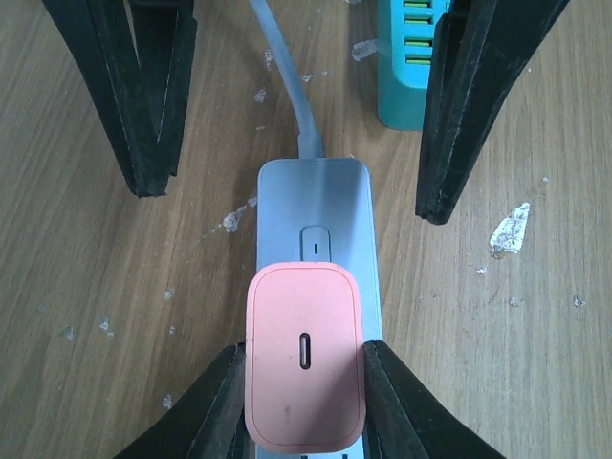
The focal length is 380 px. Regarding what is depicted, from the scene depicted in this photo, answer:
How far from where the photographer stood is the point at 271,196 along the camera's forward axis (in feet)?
0.471

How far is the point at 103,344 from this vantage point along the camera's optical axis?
0.507 feet

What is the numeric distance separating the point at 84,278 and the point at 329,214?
0.111m

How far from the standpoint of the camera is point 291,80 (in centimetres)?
18.8

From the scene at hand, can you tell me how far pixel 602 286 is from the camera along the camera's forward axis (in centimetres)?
16.2

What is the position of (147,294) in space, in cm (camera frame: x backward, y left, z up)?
(-16.1, 6.7, -2.6)

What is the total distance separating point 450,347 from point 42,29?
262 millimetres

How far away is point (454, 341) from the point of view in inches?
6.10

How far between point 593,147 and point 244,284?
0.180 m

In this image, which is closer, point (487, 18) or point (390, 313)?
point (487, 18)

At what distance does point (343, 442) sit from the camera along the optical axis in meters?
0.080

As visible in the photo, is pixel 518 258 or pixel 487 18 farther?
pixel 518 258

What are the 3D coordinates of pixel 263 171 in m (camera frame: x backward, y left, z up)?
(-0.147, 0.016, 0.024)

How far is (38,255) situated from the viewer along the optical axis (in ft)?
0.543

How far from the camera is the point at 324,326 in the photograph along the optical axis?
8.9 cm

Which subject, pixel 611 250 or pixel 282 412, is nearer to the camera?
pixel 282 412

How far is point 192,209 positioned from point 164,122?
0.070 meters

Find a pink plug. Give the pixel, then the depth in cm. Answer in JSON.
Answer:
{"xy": [304, 367], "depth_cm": 8.6}
